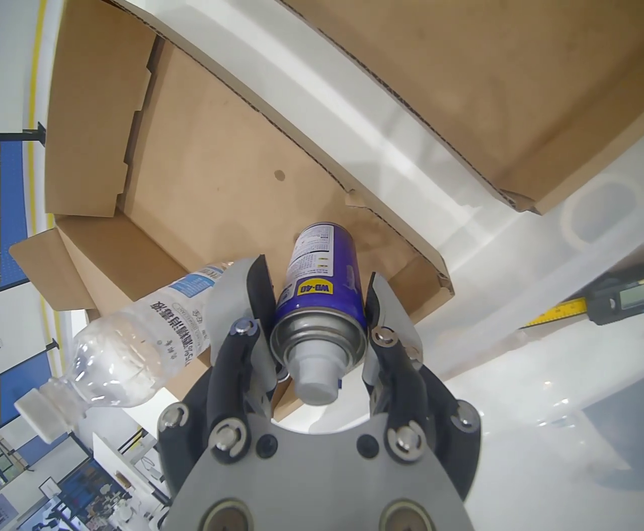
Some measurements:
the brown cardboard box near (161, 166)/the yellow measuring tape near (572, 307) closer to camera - the yellow measuring tape
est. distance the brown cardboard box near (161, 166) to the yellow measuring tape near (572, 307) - 37.3cm
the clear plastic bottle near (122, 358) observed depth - 14.2cm
